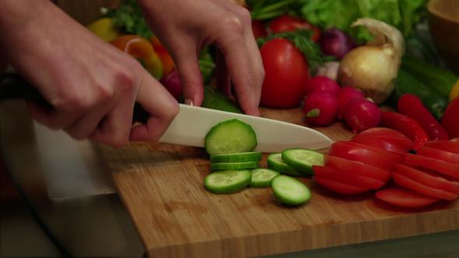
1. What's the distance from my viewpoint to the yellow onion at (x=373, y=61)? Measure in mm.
772 millimetres
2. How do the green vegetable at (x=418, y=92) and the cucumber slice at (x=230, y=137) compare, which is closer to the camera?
The cucumber slice
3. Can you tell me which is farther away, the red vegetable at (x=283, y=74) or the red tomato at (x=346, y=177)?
The red vegetable
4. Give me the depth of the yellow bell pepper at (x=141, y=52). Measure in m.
0.830 metres
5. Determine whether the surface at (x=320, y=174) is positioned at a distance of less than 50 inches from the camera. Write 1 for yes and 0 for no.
1
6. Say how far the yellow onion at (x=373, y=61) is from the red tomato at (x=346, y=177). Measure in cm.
23.7 centimetres
